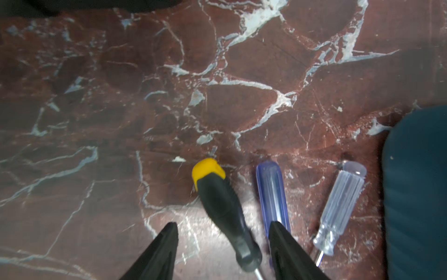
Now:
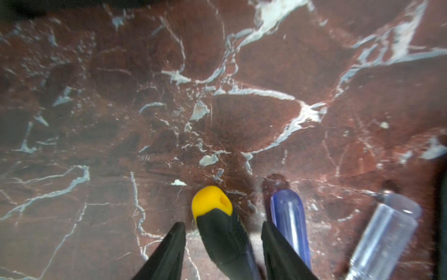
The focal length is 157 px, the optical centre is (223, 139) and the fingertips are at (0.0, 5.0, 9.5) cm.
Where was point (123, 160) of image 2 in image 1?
[129, 140]
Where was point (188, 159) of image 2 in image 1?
[187, 138]
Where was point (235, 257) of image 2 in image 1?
[228, 211]
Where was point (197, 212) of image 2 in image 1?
[197, 177]
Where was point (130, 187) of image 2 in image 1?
[136, 165]
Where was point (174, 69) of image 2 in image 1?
[175, 64]
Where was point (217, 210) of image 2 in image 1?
[213, 174]
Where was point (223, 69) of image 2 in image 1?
[215, 64]
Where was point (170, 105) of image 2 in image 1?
[171, 93]
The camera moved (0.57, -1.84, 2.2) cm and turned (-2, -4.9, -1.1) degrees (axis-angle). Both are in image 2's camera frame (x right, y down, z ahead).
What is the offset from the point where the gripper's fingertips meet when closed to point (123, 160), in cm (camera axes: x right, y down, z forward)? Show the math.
Match in image 1: (129, 140)
Lens distortion: small
With the camera's turn undone = (129, 140) rotated by (2, 4.9, 1.1) degrees = (146, 133)
Disparity in y = 133 - 160 = -27 px
Pixels from centre = 133 - 139 = -6 px
Depth = (focal length * move down - pixels from centre * move ahead) / disparity = (157 * (-1.84) - (-6) * 2.2) / (-27) = (-288.88 - (-13.2)) / (-27) = -275.68 / (-27) = 10.2 cm
Right of the camera = (x - centre x) * depth / focal length = (123 - 223) * 10.2 / 157 = -6.5 cm
Down from the camera = (y - centre y) * depth / focal length = (160 - 139) * 10.2 / 157 = 1.4 cm
From the fingertips = (right, down, depth) - fingertips = (-6.5, 1.4, 10.2) - (0.0, 5.0, 9.5) = (-6.5, -3.6, 0.7) cm
Between the fingers? no
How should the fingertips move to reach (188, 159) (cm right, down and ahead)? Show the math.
Match in image 1: (187, 138)
Lens distortion: small
With the camera's turn undone = (187, 138) rotated by (2, 4.9, 1.1) degrees = (201, 132)
Disparity in y = 132 - 159 = -27 px
Pixels from centre = 132 - 139 = -7 px
Depth = (focal length * move down - pixels from centre * move ahead) / disparity = (157 * (-1.84) - (-7) * 2.2) / (-27) = (-288.88 - (-15.4)) / (-27) = -273.48 / (-27) = 10.1 cm
Right of the camera = (x - centre x) * depth / focal length = (188 - 223) * 10.1 / 157 = -2.3 cm
Down from the camera = (y - centre y) * depth / focal length = (159 - 139) * 10.1 / 157 = 1.3 cm
From the fingertips = (right, down, depth) - fingertips = (-2.3, 1.3, 10.1) - (0.0, 5.0, 9.5) = (-2.3, -3.7, 0.6) cm
Between the fingers? no
